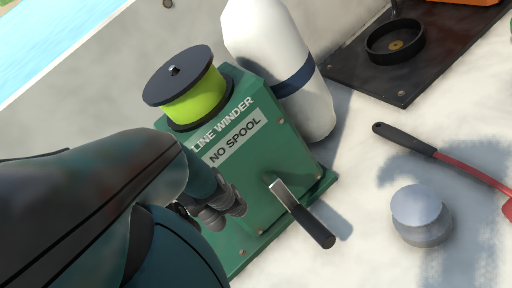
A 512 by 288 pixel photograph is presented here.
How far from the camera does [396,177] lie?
20.72 inches

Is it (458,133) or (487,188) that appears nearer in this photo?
(487,188)

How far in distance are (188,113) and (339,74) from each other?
16.34 inches

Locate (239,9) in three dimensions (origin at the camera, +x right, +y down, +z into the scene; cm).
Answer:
(-2.3, -19.0, 48.5)

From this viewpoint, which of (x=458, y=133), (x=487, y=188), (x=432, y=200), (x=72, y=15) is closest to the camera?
(x=432, y=200)

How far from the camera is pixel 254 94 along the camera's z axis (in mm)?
442

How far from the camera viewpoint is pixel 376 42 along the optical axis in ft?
2.40

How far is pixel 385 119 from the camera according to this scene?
2.002ft

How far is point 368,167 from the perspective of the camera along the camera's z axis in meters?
0.56

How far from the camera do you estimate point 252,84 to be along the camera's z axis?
0.44 metres

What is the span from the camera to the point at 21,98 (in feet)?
1.82

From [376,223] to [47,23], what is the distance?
81.071 ft

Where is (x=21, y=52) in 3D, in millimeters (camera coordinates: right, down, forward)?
(-12116, -4727, 17713)

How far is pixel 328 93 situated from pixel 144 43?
339 mm

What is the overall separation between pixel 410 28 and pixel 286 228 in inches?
18.97

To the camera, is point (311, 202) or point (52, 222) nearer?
point (52, 222)

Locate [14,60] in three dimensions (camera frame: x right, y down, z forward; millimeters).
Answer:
(-12009, -4152, 17048)

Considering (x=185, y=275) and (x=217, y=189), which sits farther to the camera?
(x=217, y=189)

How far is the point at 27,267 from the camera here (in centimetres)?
5.4

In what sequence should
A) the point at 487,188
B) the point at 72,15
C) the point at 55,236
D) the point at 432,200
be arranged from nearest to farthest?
the point at 55,236 → the point at 432,200 → the point at 487,188 → the point at 72,15

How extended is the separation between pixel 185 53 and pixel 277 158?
0.647 feet

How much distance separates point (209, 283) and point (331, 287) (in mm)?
427

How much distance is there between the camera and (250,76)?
1.492 ft
